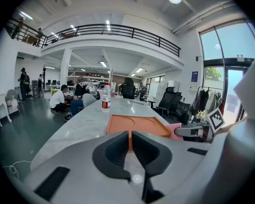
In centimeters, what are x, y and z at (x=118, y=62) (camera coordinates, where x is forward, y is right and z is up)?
(388.2, -64.0, 267.3)

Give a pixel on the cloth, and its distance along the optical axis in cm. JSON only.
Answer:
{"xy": [173, 126], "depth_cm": 21.4}

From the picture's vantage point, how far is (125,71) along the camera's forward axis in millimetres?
4872

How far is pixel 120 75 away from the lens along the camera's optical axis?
492.9cm

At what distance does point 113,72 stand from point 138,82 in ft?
7.242

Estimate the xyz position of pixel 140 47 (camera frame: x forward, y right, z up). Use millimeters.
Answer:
(1983, 481, 2146)

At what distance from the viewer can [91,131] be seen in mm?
262

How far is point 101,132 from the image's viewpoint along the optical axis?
270mm

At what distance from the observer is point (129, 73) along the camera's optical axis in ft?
16.396

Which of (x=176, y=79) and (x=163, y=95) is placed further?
(x=176, y=79)

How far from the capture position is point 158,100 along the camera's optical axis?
11.966 ft

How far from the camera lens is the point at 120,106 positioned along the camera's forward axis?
67.0 cm

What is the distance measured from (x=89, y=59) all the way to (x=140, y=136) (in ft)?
16.774

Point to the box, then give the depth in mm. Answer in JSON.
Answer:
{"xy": [137, 125], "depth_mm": 260}

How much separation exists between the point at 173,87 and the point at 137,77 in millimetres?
4172

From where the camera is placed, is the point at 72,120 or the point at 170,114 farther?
the point at 170,114

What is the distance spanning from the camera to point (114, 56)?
2.996 metres

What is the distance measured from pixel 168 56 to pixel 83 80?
3379 millimetres

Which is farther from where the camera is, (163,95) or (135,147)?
(163,95)
